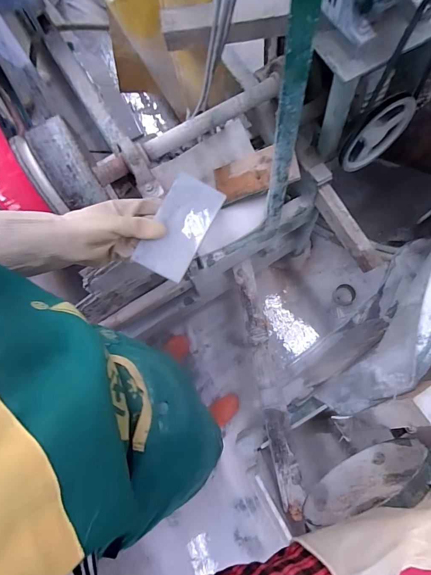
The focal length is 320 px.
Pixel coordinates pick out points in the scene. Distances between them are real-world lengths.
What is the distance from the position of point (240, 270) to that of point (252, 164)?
1.027ft

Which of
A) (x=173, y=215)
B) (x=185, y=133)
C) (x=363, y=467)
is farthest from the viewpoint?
(x=185, y=133)

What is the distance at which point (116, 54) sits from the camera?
115.7cm

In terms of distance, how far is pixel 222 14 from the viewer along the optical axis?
584 millimetres

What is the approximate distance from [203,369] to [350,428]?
0.62 metres

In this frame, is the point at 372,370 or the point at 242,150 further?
the point at 242,150

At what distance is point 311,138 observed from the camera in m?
0.88

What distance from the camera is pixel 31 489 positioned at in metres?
0.18

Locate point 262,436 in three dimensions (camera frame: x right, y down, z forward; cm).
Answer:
(15.6, 48.5, 98.0)

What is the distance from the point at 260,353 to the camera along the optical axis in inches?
35.85

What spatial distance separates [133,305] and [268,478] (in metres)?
0.65

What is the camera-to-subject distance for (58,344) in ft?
0.91

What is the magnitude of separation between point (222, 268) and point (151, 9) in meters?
0.62

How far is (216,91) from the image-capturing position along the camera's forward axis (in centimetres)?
103.8

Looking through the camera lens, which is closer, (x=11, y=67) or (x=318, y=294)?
(x=11, y=67)

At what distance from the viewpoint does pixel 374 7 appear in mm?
633

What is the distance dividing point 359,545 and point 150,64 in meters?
1.17

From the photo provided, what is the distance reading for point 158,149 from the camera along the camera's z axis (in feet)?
2.65

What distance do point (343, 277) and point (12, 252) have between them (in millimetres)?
1177

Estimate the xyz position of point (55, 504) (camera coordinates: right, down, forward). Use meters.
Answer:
(-0.092, 0.127, 0.186)

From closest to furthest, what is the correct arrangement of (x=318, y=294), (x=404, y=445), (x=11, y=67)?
(x=404, y=445) < (x=11, y=67) < (x=318, y=294)

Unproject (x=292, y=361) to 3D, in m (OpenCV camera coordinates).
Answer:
(0.314, 0.302, 1.224)

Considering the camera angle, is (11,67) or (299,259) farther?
(299,259)
